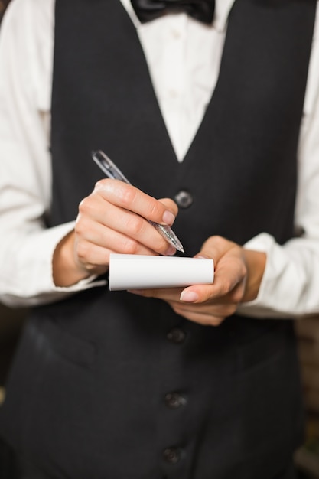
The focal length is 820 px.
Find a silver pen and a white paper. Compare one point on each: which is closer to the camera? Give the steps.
Silver pen: at (121, 177), depth ~ 86.0 cm
White paper: at (157, 272), depth ~ 77.5 cm
Depths: 77.5 < 86.0
Answer: white paper
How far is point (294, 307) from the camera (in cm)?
105.2
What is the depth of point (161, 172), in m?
0.975
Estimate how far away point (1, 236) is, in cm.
105.0
